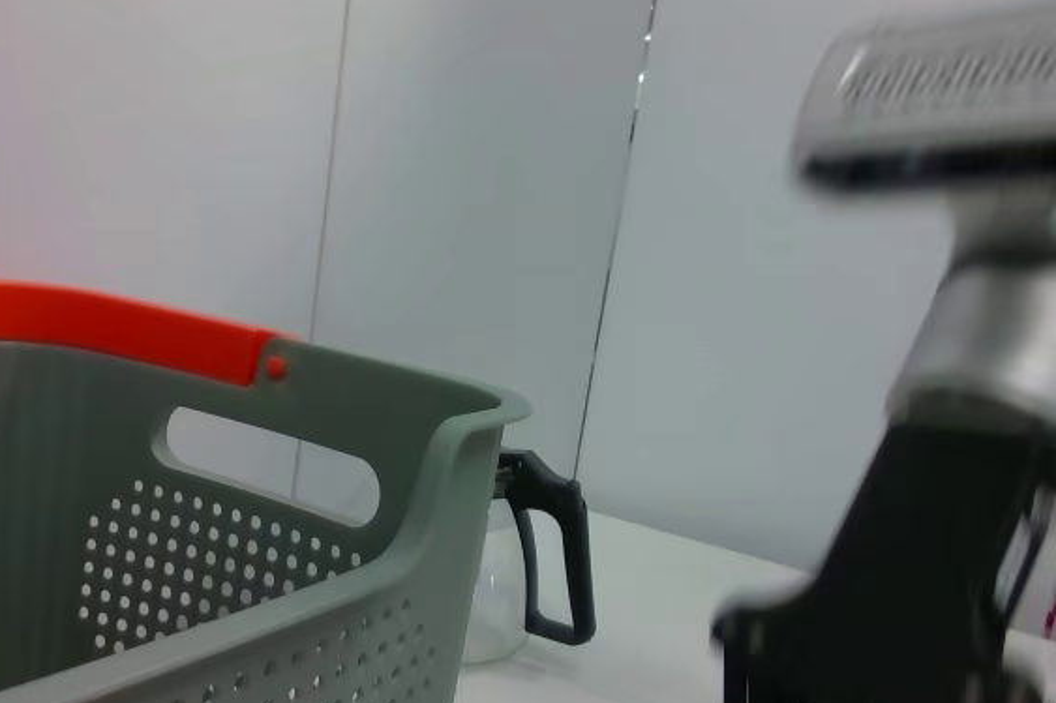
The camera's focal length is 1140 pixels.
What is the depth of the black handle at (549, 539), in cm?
64.2
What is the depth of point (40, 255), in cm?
50.5
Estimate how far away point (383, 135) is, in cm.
69.4
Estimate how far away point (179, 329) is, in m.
0.46
